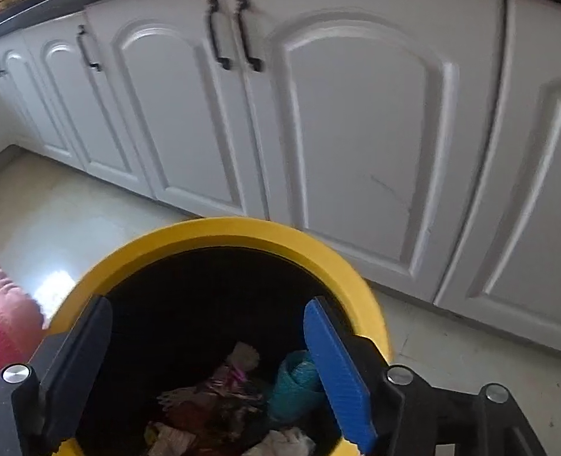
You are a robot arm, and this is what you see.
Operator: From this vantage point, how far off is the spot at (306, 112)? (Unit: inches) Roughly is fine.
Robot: 22 inches
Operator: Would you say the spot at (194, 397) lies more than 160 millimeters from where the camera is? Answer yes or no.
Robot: yes
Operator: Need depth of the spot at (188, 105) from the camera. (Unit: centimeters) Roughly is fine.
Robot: 68 centimeters
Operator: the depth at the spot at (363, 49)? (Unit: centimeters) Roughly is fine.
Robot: 43 centimeters
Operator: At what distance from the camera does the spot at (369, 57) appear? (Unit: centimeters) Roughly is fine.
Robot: 44 centimeters
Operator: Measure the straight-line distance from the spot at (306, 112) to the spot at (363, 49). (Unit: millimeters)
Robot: 153 millimeters
